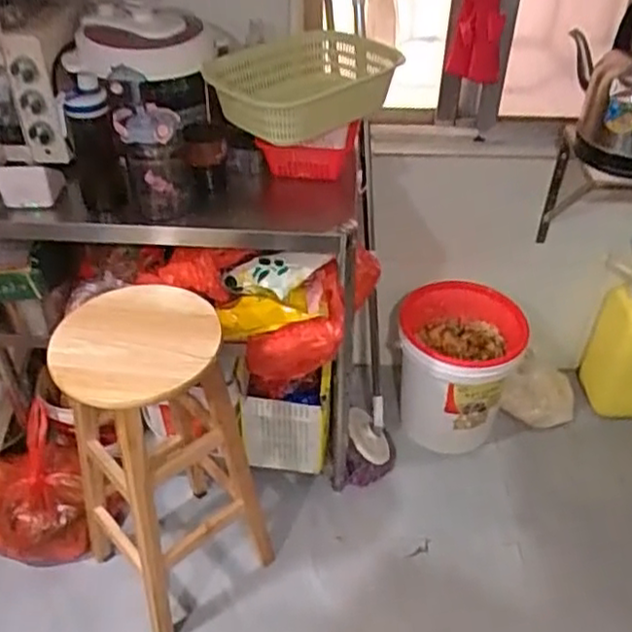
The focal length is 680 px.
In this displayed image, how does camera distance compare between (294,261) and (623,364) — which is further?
(623,364)

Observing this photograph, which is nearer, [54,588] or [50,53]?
[50,53]

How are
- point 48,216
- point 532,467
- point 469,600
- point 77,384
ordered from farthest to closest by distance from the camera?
point 532,467 → point 469,600 → point 48,216 → point 77,384

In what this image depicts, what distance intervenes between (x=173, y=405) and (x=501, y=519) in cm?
84.4

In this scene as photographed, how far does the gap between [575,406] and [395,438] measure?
1.831ft

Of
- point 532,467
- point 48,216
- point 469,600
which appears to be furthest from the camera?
point 532,467

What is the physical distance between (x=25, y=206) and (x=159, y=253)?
0.892ft

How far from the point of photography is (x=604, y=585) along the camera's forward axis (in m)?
1.459

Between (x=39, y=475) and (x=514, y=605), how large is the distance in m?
1.131

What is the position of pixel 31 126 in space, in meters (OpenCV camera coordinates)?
(-0.561, -0.373, 1.333)

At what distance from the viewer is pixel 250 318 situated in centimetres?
142.9

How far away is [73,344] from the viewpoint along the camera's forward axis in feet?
3.872

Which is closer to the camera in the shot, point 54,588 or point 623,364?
point 54,588

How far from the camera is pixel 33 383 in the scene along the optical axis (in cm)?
163.7

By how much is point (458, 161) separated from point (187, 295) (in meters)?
0.777

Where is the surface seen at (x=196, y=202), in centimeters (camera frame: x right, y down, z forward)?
(-22.8, -21.6, 129.2)

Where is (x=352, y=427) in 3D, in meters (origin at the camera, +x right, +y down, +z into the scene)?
(0.097, 0.295, 1.790)

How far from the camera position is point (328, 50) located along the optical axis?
4.614 feet

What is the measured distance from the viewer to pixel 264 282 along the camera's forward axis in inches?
52.09

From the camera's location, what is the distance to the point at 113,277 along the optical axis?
4.720ft

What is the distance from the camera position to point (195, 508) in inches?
66.29

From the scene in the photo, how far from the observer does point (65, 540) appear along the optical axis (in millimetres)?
1536

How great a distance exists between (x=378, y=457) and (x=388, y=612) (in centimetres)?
39.9
